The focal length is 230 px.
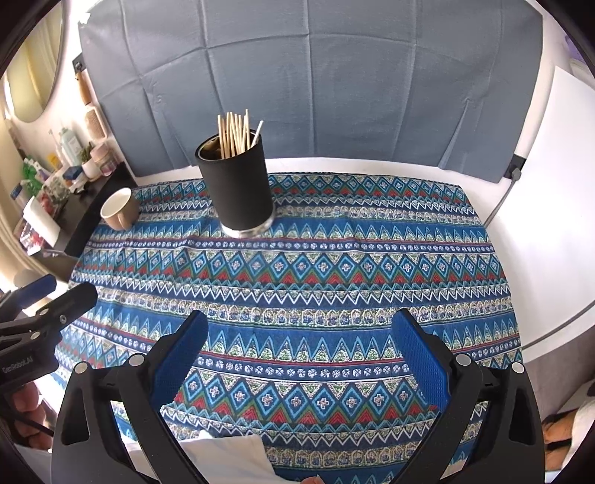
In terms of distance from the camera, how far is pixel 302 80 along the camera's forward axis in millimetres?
374

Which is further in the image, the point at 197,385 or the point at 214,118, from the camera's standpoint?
the point at 214,118

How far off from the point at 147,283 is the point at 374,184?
0.515 metres

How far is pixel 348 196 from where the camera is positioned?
1.530ft

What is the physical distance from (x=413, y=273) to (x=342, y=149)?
0.333 metres

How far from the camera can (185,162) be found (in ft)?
1.843

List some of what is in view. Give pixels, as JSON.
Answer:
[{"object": "white board", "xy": [558, 186]}]

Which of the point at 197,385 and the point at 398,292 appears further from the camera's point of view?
the point at 398,292

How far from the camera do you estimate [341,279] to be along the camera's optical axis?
1.166 feet

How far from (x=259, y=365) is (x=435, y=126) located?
0.596 metres

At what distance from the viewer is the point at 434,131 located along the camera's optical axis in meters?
0.420

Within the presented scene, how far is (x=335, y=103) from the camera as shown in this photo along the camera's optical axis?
1.350 ft

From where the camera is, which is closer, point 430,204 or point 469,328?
point 469,328

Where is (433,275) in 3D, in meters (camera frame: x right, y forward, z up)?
(0.239, 0.345, -0.049)

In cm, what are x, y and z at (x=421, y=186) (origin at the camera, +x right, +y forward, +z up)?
(29.4, 46.7, 14.3)

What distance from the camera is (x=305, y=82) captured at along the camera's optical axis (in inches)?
14.82

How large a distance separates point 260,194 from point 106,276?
0.383 m

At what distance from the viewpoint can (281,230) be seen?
41.8 centimetres
